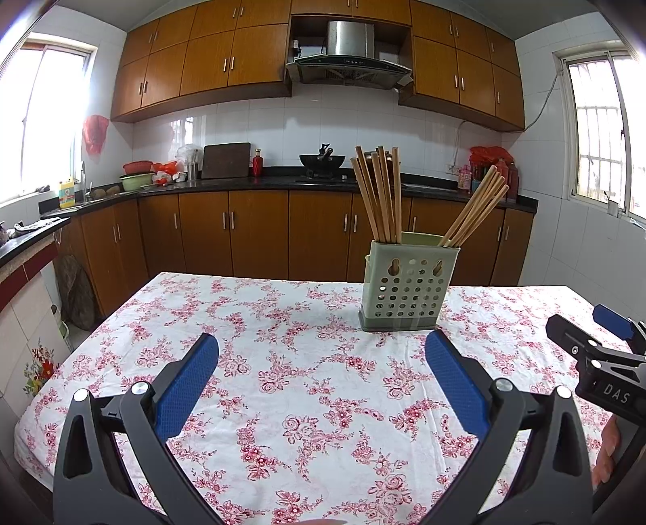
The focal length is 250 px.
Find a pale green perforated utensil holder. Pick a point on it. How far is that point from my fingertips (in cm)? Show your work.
Where the fingertips would meet: pixel (321, 327), depth ≈ 13.1 cm
Pale green perforated utensil holder: pixel (407, 299), depth ≈ 34.4 cm
Forward = object depth - fingertip depth = 34.4 - 13.1 = 21.3 cm
Right of the fingertips ≈ 12.3 cm
Down from the fingertips ≈ 1.9 cm
Total distance = √(forward² + right² + down²) = √(21.3² + 12.3² + 1.9²) = 24.7 cm
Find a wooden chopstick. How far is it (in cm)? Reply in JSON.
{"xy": [355, 162], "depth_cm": 24.4}
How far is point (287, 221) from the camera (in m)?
1.458
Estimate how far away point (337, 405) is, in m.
0.233
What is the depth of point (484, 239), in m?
1.499
